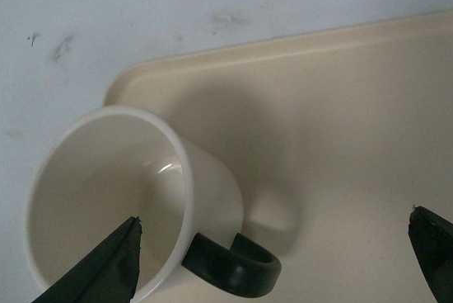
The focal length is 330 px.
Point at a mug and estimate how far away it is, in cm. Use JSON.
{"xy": [121, 165], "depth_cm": 20.5}
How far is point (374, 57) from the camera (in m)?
0.208
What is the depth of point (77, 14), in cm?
31.5
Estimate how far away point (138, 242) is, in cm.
9.7
